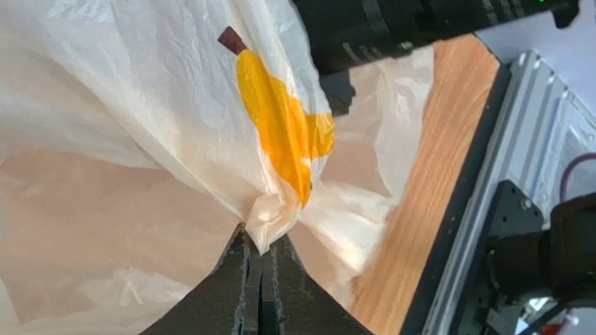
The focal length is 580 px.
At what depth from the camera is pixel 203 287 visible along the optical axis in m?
0.100

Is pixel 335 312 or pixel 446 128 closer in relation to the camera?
pixel 335 312

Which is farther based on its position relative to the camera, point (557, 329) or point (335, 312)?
point (557, 329)

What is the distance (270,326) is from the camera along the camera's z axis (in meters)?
0.086

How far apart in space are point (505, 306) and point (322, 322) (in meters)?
0.540

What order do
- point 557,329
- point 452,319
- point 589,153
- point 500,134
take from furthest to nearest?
point 589,153
point 500,134
point 557,329
point 452,319

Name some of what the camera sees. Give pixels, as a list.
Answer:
- plastic bag [90,42]

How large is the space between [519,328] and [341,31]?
448 mm

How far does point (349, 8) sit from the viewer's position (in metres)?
0.236

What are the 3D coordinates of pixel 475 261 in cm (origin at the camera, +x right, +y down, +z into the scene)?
(17.3, 9.2, 57.4)

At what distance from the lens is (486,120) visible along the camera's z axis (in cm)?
67.5

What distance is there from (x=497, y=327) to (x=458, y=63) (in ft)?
0.944

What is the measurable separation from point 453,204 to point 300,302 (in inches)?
20.58

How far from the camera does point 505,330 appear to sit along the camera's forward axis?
0.567 metres

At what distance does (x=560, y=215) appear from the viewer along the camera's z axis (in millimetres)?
509

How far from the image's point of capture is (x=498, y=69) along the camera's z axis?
728 mm

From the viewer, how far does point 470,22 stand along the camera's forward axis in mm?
229

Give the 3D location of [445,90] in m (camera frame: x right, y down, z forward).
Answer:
(0.159, -0.083, 0.632)
